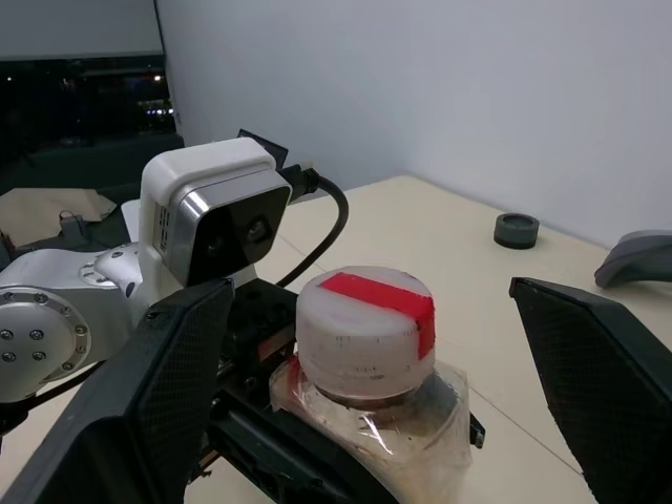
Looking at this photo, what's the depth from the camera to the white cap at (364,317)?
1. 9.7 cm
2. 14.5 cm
1
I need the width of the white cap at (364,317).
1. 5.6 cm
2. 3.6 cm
2
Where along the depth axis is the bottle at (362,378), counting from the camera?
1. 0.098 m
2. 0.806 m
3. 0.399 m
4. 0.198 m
1
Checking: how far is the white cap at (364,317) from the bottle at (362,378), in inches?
0.6 in
